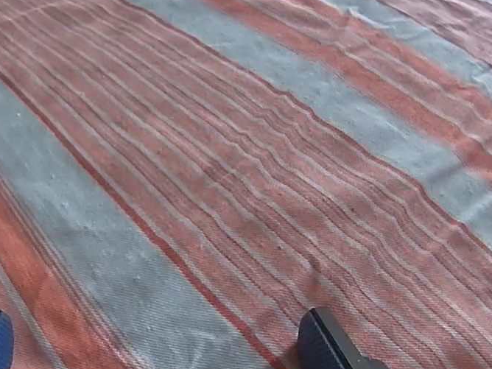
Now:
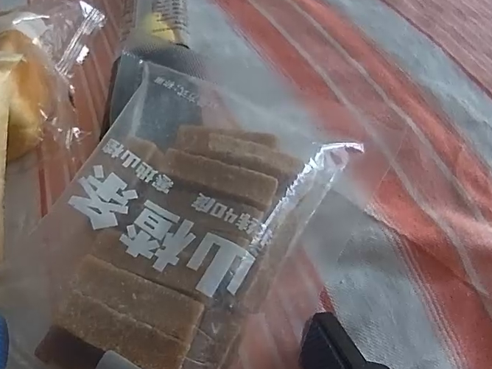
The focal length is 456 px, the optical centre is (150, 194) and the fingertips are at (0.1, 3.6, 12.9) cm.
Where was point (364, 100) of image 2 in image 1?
out of view
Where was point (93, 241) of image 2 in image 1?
out of view
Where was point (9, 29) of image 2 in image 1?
out of view
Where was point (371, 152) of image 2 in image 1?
out of view
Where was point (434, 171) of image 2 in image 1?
[10, 314]
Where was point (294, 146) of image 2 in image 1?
out of view
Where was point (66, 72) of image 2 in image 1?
out of view
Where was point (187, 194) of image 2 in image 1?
out of view
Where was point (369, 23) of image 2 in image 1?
out of view
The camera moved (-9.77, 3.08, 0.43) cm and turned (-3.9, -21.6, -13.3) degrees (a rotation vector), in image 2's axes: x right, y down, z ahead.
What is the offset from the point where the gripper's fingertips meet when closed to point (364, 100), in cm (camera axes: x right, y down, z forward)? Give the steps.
Match in image 1: out of view, so can't triangulate
Depth by eye: about 16.5 cm
Right of the camera: about 8.5 cm
Down from the camera: about -3.8 cm
From the fingertips = (right, down, depth) - fingertips = (8.5, -3.8, 16.5) - (0.1, 3.6, 12.9) = (8.4, -7.4, 3.6) cm
If I closed now, would that point be between the fingertips? no
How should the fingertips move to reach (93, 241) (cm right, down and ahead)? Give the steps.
Match in image 1: out of view, so can't triangulate
Depth by eye: about 12.2 cm
Right of the camera = (x - centre x) * depth / focal length = (93 - 150) * 12.2 / 456 = -1.5 cm
Down from the camera = (y - centre y) * depth / focal length = (241 - 194) * 12.2 / 456 = 1.3 cm
From the fingertips = (right, down, depth) - fingertips = (-1.5, 1.3, 12.2) - (0.1, 3.6, 12.9) = (-1.6, -2.3, -0.7) cm
If I closed now, would that point be between the fingertips? no
